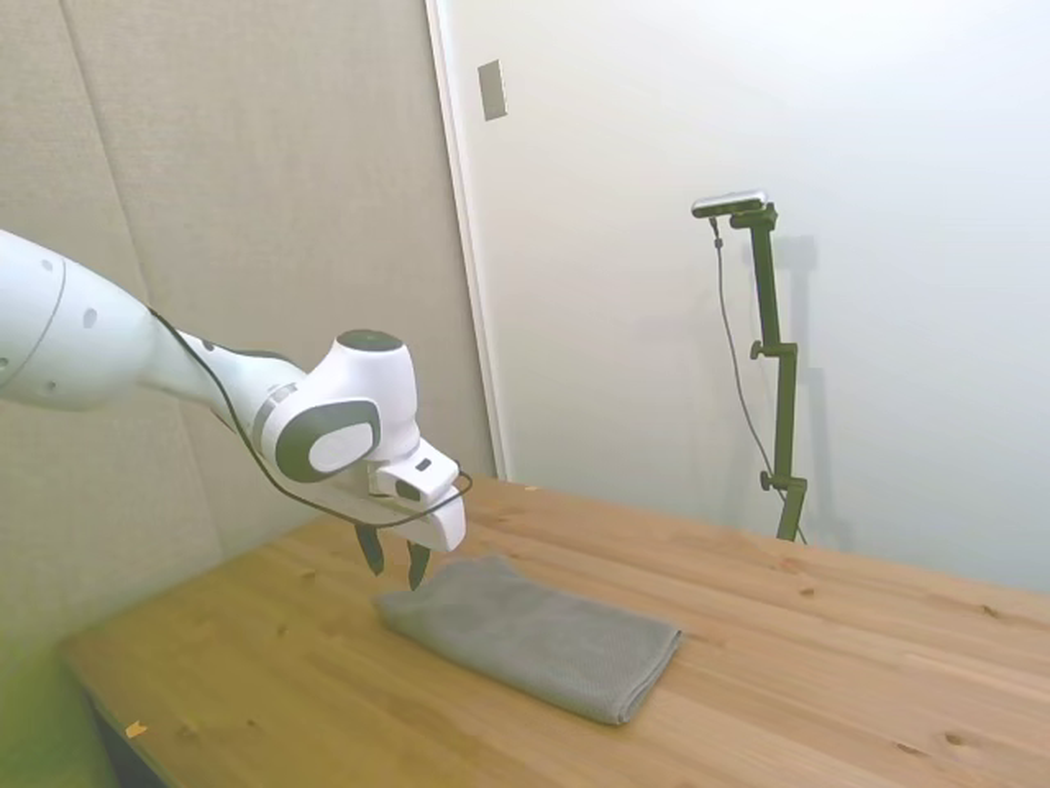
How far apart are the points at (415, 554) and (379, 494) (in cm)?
9.8
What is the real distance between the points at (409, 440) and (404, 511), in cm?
9.5
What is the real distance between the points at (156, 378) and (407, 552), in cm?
34.9
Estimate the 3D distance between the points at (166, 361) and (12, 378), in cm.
16.6
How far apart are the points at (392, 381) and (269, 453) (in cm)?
13.8
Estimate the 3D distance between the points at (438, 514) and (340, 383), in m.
0.19
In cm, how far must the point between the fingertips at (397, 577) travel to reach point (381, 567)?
2.6
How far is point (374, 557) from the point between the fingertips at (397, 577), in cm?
4.2
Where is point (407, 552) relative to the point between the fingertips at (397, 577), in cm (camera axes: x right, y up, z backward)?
2.2, 4.5, 5.1
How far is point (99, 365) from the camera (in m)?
0.45
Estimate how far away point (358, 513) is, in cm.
79.5
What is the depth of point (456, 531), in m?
0.74
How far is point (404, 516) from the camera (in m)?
0.76
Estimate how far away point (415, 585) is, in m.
0.82
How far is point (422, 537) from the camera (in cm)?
75.7
